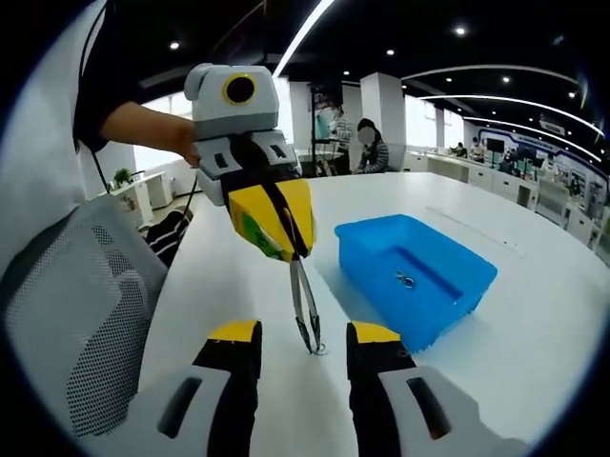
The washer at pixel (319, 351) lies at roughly 0.15 metres from the camera.
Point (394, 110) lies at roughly 3.46 metres from the camera.
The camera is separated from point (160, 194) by 3.18 metres.
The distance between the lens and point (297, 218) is 0.10 metres.
